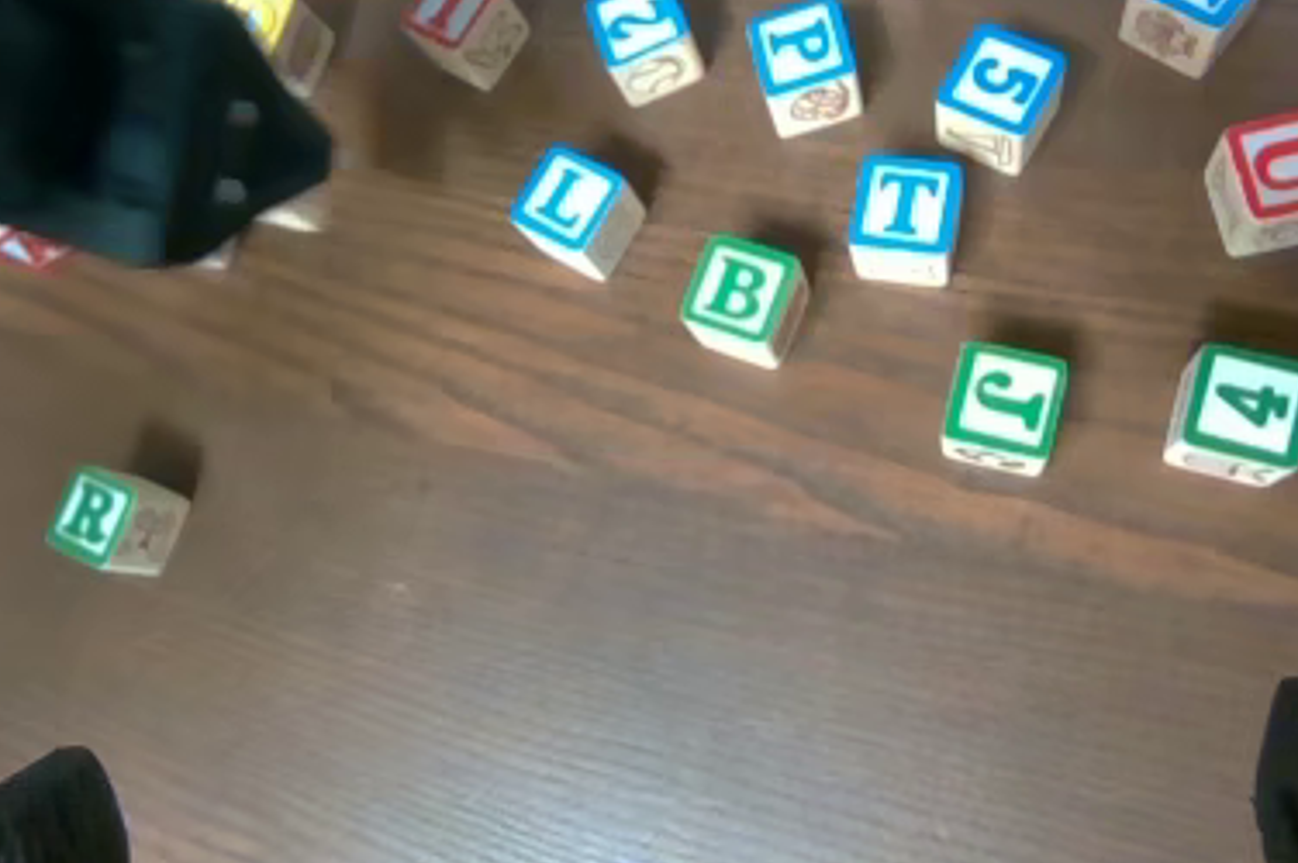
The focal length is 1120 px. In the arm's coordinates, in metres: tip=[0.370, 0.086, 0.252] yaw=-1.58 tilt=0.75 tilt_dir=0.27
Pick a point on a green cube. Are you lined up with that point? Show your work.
Green cube: pixel (1241, 419)
Going straight down, the gripper lands at: (864, 750)
Error right in the picture ≈ 0.107 m
Error up in the picture ≈ 0.087 m
Picture right, in the arm's axes = (cos(yaw), sin(yaw)) = (cos(-1.58), sin(-1.58)) = (-0.009, -1.000)
Picture up, in the arm's axes = (-sin(yaw), cos(yaw)) = (1.000, -0.009)
Move = error right · picture right + error up · picture up = 0.107 · (-0.009, -1.000) + 0.087 · (1.000, -0.009) = (0.086, -0.108) m
Target = tip + move = (0.370, 0.086) + (0.086, -0.108) = (0.456, -0.022) m
Length of the move = √(0.086² + (-0.108)²) = 0.138 m
Lined up (within 0.02 m)? 0.138 ≥ 0.02, so no
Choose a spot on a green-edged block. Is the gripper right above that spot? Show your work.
Green-edged block: pixel (743, 305)
Going straight down, the gripper lands at: (864, 750)
Error right in the picture ≈ -0.028 m
Error up in the picture ≈ 0.131 m
Picture right, in the arm's axes = (cos(yaw), sin(yaw)) = (cos(-1.58), sin(-1.58)) = (-0.009, -1.000)
Picture up, in the arm's axes = (-sin(yaw), cos(yaw)) = (1.000, -0.009)
Move = error right · picture right + error up · picture up = -0.028 · (-0.009, -1.000) + 0.131 · (1.000, -0.009) = (0.131, 0.027) m
Target = tip + move = (0.370, 0.086) + (0.131, 0.027) = (0.501, 0.113) m
Length of the move = √(0.131² + 0.027²) = 0.134 m
Lined up (within 0.02 m)? 0.134 ≥ 0.02, so no
